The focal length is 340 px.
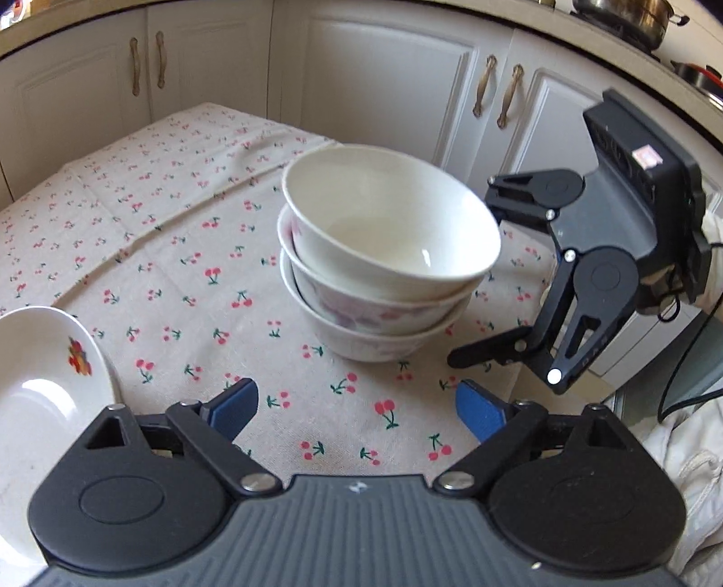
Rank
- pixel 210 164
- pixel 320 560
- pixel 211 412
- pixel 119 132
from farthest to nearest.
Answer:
pixel 119 132, pixel 210 164, pixel 211 412, pixel 320 560

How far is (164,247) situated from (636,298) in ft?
1.073

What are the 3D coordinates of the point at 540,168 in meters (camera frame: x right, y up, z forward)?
(0.366, 0.272, 0.567)

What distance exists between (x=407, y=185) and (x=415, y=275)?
0.311ft

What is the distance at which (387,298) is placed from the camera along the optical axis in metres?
0.135

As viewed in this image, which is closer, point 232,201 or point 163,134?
point 232,201

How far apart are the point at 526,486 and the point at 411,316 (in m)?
0.096

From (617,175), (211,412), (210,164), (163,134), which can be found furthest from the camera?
(163,134)

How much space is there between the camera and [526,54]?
437 millimetres

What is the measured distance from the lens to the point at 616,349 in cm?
67.2

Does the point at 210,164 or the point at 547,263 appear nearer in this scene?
the point at 547,263

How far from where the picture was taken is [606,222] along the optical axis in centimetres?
15.6

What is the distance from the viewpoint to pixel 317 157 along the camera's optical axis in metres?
0.170

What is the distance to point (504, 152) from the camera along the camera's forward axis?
59.8 centimetres

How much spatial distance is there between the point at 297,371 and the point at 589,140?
2.109 ft

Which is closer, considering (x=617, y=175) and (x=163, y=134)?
(x=617, y=175)

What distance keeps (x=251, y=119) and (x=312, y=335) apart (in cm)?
39.4

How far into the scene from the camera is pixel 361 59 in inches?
25.22

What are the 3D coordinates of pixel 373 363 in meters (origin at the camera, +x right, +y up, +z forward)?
(0.009, -0.036, 0.201)

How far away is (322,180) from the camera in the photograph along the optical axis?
0.178 metres

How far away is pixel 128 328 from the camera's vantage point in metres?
0.192

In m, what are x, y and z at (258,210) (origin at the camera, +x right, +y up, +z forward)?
(-0.090, 0.084, 0.287)

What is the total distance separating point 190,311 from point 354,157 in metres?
0.146
